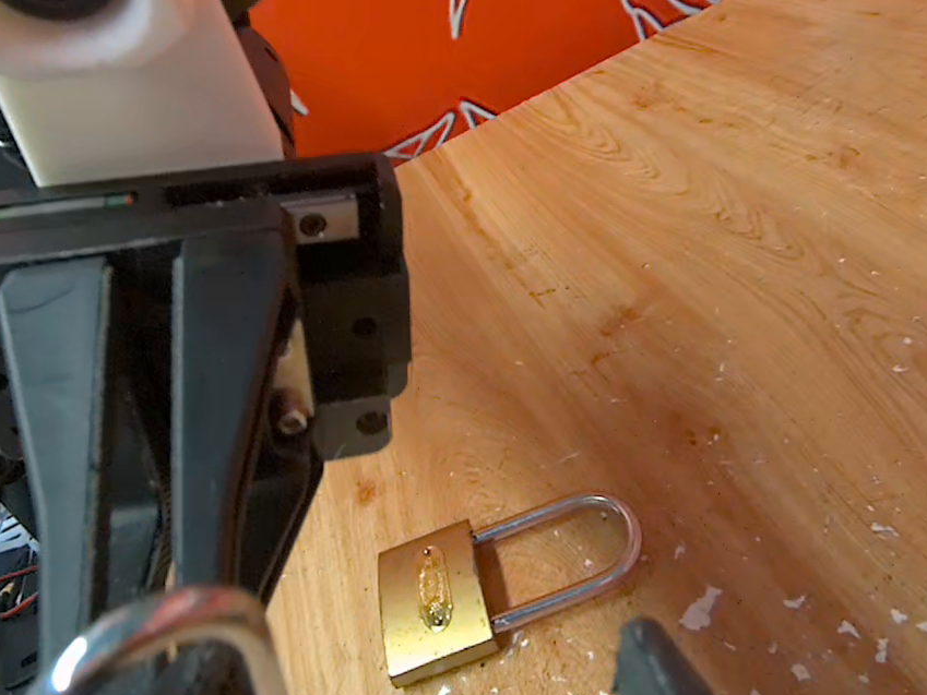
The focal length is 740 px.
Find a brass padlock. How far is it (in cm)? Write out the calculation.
Pixel: (440, 623)
Edges: (383, 622), (638, 526)
Size in the image = √((638 - 383)² + (622 - 526)²) = 272 px
Physical size ≈ 11.6 cm
Distance from the camera = focal length × physical size / size in the image = 740 × 11.6 / 272 = 31.6 cm
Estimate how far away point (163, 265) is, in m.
0.142
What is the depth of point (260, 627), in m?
0.099
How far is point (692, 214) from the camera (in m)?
0.476
